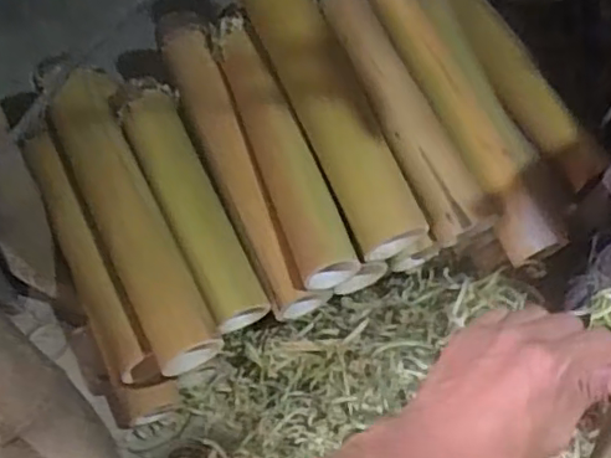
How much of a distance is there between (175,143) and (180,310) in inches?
8.80

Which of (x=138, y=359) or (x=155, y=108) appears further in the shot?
(x=155, y=108)

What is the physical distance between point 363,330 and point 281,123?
27.3cm

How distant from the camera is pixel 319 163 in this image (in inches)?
32.90

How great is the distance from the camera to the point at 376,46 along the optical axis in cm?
88.1

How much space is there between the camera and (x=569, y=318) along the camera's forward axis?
1.381 feet

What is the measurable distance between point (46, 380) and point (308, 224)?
0.324 metres

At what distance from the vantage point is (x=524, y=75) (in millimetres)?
984

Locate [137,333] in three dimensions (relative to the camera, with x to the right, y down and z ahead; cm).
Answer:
(-18.8, 11.6, 79.9)

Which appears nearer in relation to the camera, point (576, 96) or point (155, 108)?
point (155, 108)

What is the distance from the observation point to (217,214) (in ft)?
2.862

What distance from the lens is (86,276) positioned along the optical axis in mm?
896

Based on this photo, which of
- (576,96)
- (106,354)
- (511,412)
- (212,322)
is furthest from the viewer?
(576,96)

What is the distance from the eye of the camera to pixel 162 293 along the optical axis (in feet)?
2.652

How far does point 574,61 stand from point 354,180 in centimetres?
52.0

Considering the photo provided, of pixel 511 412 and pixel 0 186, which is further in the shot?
pixel 0 186

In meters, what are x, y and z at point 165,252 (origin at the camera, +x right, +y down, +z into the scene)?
(-0.161, 0.027, 0.829)

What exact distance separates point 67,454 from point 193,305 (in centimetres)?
21.0

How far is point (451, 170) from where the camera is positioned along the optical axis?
822 mm

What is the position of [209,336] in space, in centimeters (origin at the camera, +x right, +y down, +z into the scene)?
(-10.6, 11.9, 78.6)

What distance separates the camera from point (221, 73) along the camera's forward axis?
3.023 ft

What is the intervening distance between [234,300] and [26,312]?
0.335 m

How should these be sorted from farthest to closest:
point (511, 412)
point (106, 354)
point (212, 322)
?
point (106, 354)
point (212, 322)
point (511, 412)
